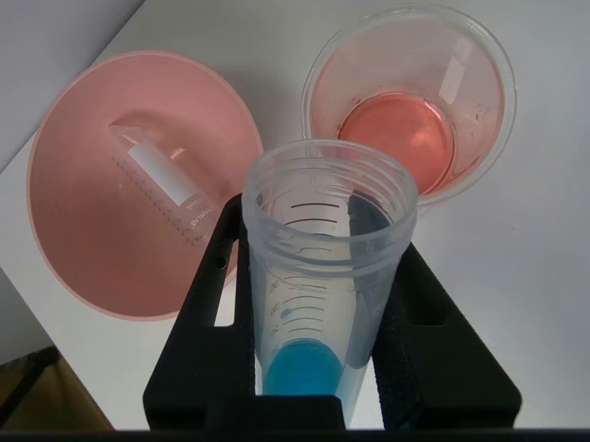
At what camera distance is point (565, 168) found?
0.242 meters

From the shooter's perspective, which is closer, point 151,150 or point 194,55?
point 151,150

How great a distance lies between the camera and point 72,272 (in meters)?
0.228

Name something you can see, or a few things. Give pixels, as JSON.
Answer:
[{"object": "blue tube", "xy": [321, 277]}]

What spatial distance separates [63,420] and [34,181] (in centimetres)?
126.2

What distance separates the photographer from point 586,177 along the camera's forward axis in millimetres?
240

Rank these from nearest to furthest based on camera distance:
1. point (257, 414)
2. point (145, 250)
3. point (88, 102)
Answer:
point (257, 414) → point (88, 102) → point (145, 250)

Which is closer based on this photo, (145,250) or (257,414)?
(257,414)

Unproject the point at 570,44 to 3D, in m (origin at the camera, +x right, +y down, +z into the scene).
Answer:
(0.162, -0.104, 0.241)

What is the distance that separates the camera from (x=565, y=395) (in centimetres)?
24.3

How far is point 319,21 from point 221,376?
26.1cm

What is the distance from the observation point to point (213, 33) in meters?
0.285

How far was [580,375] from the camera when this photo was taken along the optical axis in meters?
0.242

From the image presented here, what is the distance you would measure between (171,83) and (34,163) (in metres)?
0.096

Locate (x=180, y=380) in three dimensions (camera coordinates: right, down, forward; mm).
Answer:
(-19, 27, 66)

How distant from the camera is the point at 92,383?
0.308 m

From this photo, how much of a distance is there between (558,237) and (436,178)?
78 mm

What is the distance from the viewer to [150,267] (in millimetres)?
263
